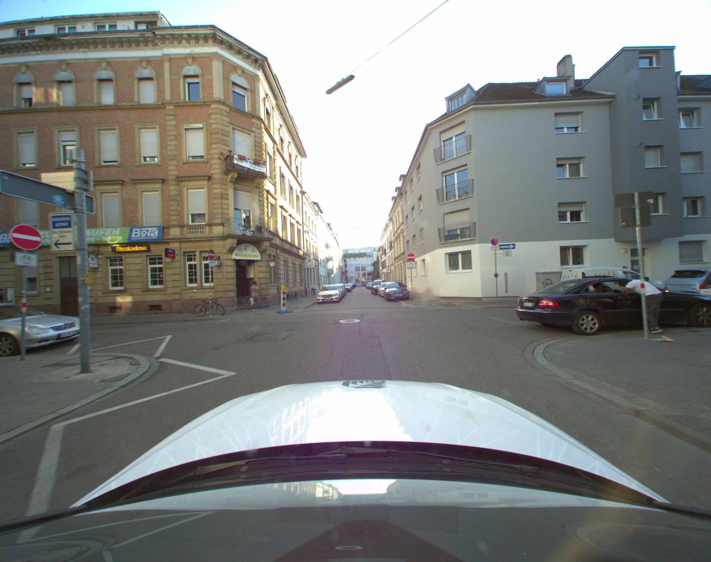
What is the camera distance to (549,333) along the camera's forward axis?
7065 millimetres

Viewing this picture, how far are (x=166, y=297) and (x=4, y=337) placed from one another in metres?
9.28

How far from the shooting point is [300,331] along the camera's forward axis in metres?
8.19

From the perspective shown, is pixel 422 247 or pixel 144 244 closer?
pixel 144 244

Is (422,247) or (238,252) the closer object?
(238,252)

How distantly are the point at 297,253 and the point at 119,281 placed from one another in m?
13.4

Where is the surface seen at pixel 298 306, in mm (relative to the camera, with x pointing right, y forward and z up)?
(-4329, 18587, -1891)

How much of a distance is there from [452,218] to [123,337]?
17.4 metres

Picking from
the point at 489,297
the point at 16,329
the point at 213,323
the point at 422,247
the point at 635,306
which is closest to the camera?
the point at 635,306

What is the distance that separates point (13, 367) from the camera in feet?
18.7

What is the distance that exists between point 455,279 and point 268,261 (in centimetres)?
1264

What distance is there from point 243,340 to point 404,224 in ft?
85.4

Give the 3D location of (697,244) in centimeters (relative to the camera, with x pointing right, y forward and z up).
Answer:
(2067, 1631, 214)

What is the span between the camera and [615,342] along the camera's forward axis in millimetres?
5585

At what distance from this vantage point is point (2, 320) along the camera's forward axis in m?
7.40

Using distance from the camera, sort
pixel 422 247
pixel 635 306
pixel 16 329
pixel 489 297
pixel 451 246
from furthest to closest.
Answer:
pixel 422 247
pixel 451 246
pixel 489 297
pixel 16 329
pixel 635 306

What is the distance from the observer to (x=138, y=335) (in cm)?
940

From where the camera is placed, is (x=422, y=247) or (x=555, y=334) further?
(x=422, y=247)

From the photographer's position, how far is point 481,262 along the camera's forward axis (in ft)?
52.5

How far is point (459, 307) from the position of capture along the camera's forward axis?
1377 centimetres

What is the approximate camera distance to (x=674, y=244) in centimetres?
1605

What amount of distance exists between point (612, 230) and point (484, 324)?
46.3 ft

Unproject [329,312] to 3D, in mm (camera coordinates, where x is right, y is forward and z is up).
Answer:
(-1518, 13062, -1620)
